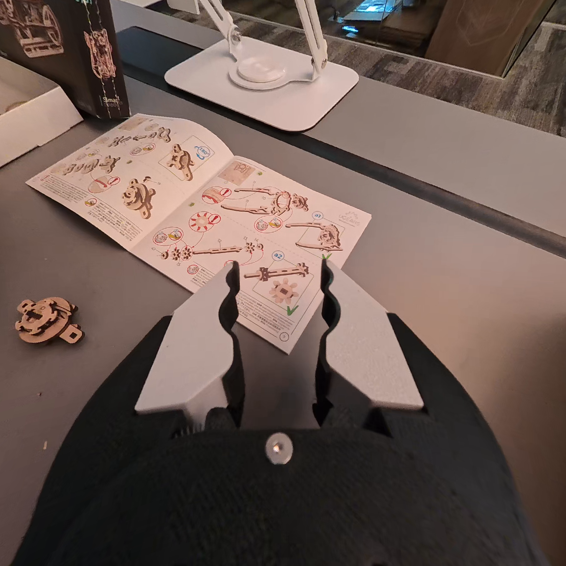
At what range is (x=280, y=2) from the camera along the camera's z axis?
2446 mm

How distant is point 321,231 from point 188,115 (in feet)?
0.744

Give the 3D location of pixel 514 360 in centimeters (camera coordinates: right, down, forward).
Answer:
(15.2, 5.1, 15.6)

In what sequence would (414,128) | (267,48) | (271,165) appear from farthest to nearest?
(267,48) → (414,128) → (271,165)

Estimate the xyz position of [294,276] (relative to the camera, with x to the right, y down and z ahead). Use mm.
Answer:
(9, -5, 184)

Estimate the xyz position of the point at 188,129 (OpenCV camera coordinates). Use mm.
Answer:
(-94, -153, 237)

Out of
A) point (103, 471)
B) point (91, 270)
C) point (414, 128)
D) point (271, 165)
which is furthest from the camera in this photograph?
point (414, 128)

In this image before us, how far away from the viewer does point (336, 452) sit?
0.049m

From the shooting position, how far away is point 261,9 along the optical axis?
237.0 centimetres

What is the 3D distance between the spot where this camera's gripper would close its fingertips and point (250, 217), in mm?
77

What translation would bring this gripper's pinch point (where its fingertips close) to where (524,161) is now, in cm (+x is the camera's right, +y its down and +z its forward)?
(25.1, -11.3, 9.2)

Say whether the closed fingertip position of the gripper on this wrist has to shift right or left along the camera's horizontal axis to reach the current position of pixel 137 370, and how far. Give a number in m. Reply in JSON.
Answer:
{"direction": "left", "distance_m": 0.042}

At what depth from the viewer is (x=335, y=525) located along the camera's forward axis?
0.133 feet

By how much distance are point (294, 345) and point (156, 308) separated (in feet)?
0.339

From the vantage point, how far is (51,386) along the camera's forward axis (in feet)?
0.488

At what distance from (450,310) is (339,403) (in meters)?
0.146

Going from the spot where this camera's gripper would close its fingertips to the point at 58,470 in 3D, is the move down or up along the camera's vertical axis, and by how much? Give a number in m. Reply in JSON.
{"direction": "down", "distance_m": 0.053}

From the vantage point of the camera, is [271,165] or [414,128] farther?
[414,128]

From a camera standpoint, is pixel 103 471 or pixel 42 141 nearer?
pixel 103 471

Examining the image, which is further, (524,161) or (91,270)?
(524,161)

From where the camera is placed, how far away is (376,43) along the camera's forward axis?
2016mm

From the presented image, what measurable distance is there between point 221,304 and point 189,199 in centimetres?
16.0

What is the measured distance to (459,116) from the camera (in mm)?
281

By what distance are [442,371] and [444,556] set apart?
43mm

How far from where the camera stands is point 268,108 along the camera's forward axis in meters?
0.281

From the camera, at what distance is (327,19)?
7.380 ft

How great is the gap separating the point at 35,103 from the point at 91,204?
0.496 ft
